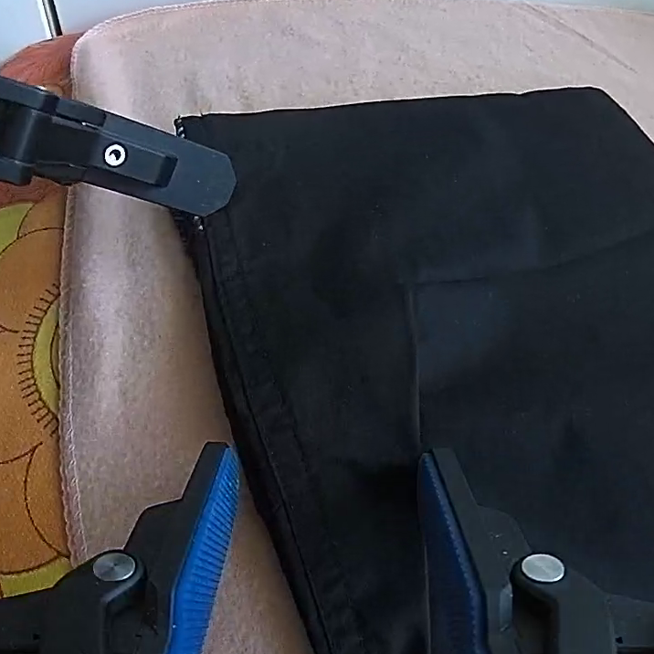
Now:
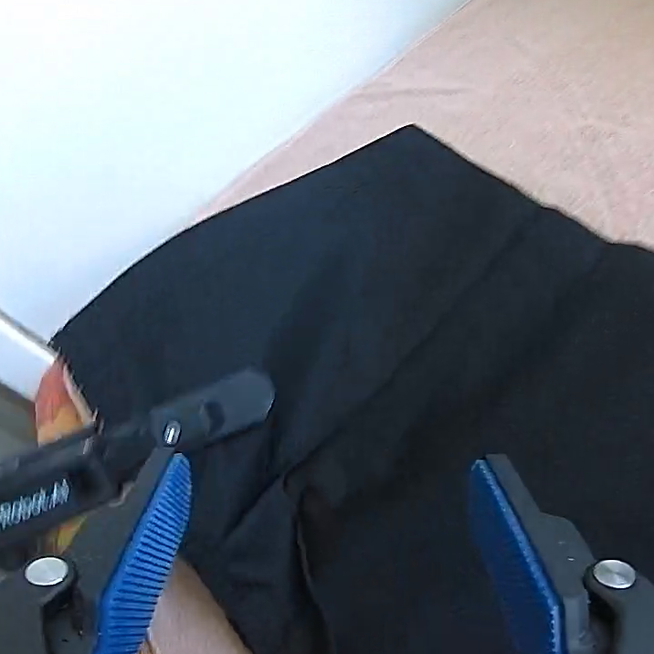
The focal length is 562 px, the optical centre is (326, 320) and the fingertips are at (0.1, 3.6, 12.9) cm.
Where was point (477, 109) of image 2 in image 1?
[646, 94]
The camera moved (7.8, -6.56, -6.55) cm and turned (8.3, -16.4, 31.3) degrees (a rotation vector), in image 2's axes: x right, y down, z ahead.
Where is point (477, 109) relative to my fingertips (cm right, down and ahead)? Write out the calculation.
In image 1: (646, 94)
Lens distortion: too large to triangulate
Depth by eye ≈ 29.5 cm
Right of the camera ≈ 8.6 cm
Down from the camera ≈ -12.0 cm
From the fingertips = (right, down, depth) - fingertips = (8.6, -12.0, 29.5) - (0.1, 3.6, 12.9) = (8.5, -15.6, 16.6) cm
Would the fingertips close on that exact spot? no
